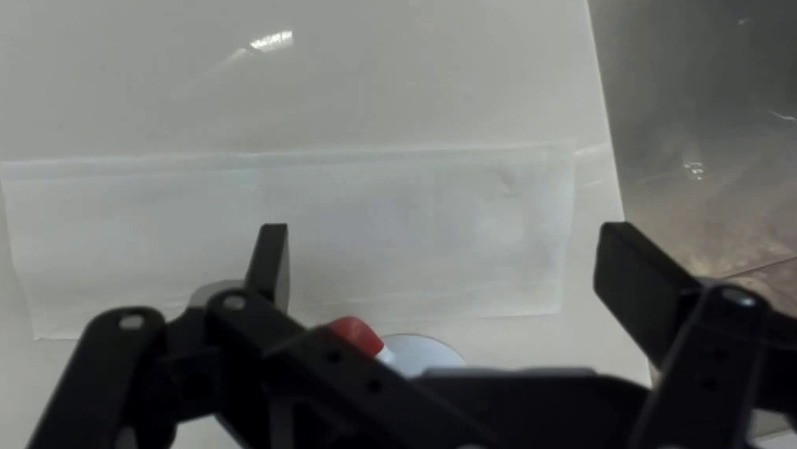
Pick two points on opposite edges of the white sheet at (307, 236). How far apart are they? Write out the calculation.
Physical size ≈ 23.6 cm
Endpoints: (11, 251), (570, 224)
Size in pixels = √((570 − 11)² + (251 − 224)²) = 560 px
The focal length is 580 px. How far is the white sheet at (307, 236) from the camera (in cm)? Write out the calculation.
Distance from the camera = focal length × physical size ÷ size in pixels = 580 × 23.6 ÷ 560 = 24.4 cm
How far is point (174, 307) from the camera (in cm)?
25.2
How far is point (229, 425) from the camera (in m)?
0.113
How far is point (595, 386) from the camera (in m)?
0.093
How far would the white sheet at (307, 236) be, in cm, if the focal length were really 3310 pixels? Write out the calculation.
Distance from the camera = focal length × physical size ÷ size in pixels = 3310 × 23.6 ÷ 560 = 139.5 cm
